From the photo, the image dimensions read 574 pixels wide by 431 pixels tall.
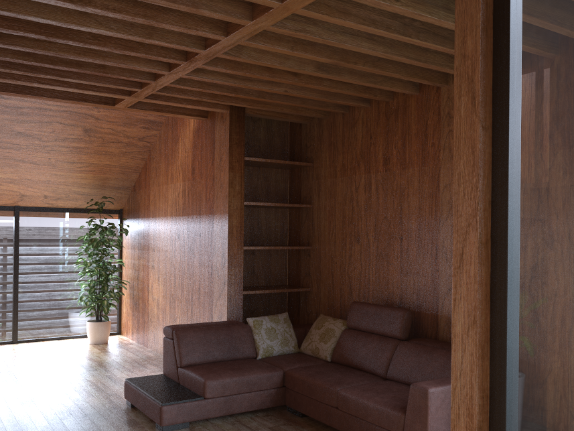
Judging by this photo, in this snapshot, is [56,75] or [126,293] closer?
[56,75]

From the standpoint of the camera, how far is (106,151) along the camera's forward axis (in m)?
6.49

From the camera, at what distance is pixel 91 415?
13.6 feet

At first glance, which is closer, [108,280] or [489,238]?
[489,238]

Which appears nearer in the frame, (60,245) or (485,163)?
(485,163)

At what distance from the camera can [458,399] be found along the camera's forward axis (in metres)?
1.73

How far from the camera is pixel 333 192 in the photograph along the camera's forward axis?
514 centimetres

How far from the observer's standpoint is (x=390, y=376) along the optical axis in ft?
12.7

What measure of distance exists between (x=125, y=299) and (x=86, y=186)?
1455mm

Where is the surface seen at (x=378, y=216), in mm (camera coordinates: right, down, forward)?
(713, 11, 4617)

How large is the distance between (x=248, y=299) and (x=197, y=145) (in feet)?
4.92

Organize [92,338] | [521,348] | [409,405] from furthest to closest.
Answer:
[92,338] > [409,405] > [521,348]

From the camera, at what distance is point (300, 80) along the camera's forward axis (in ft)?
13.4

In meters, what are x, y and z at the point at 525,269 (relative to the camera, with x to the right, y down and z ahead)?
(0.68, 0.15, 1.65)

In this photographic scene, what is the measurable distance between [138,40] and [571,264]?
8.37ft

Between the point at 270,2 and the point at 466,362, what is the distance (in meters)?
1.78

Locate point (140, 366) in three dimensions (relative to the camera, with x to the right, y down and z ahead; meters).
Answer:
(-1.38, 1.43, 5.66)

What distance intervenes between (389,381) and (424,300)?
652 mm

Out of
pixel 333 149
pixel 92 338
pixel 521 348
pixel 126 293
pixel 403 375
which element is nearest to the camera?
pixel 521 348

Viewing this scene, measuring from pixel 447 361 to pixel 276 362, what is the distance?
1.38 metres

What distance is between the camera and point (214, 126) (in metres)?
5.24

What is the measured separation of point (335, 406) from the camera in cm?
370

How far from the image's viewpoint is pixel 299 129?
222 inches
